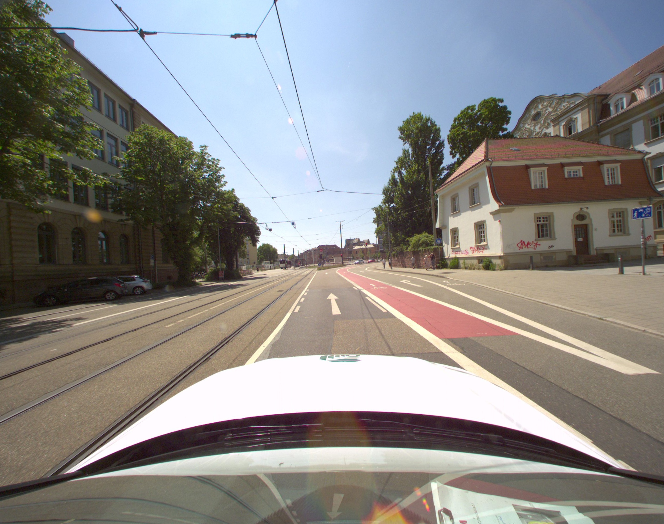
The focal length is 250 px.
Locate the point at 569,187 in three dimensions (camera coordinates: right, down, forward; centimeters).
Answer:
(1678, -520, 1794)

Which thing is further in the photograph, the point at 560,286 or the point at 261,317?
the point at 560,286

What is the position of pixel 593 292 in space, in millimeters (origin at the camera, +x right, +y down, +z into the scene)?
(8626, 1043, 8355)

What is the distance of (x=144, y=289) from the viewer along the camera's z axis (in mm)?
18174

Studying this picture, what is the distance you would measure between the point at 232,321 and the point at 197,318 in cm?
160

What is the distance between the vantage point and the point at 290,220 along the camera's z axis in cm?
2601

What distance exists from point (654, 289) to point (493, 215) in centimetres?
1174

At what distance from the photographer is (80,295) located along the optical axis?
1455 cm

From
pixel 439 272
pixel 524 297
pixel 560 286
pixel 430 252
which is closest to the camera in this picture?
pixel 524 297

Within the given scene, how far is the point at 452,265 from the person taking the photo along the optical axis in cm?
2357

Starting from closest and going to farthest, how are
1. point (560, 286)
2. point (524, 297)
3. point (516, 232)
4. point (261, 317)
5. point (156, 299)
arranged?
point (261, 317) < point (524, 297) < point (560, 286) < point (156, 299) < point (516, 232)

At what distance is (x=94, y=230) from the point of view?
21.1 metres

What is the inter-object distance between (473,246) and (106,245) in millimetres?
32672

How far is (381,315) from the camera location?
6.79m

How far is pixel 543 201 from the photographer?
56.6ft

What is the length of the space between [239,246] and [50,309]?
2303 centimetres

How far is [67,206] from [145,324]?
20.1 metres

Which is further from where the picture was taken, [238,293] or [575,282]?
[238,293]

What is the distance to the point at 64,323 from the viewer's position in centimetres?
818

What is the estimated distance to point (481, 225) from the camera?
2012 centimetres

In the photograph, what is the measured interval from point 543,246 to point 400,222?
71.4ft

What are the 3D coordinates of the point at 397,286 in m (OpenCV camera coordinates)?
(3.26, 1.39, 13.18)

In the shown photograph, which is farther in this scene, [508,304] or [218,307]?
[218,307]
